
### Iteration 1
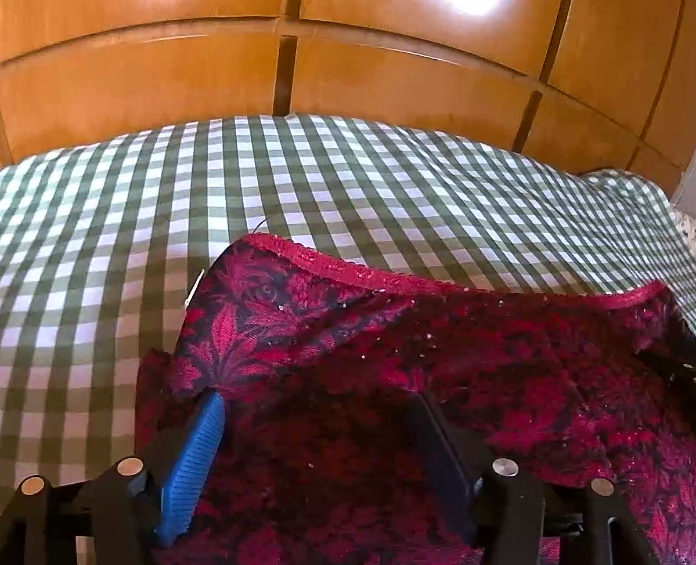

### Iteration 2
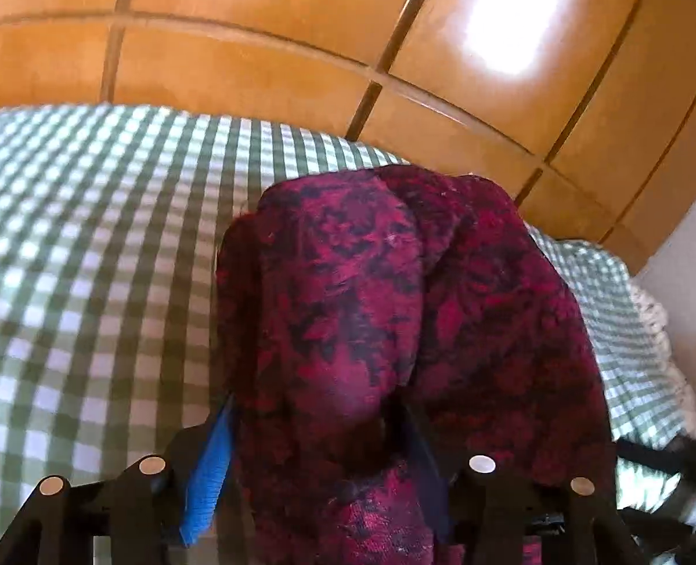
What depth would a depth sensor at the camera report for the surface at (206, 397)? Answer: About 187 mm
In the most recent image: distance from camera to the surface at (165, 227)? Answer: About 270 mm
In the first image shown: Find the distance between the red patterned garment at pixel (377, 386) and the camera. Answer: About 125 mm
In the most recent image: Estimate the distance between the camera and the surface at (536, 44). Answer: About 450 mm
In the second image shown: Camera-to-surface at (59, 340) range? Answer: About 163 mm
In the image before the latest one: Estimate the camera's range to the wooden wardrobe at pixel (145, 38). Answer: About 287 mm
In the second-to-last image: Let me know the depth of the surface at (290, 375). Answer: About 124 mm
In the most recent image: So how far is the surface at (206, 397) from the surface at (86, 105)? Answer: About 446 mm
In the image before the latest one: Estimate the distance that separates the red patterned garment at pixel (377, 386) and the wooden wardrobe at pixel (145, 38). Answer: About 430 mm
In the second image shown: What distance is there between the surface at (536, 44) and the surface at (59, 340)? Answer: About 734 mm
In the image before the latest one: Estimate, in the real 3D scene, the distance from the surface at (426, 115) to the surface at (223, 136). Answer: About 289 mm
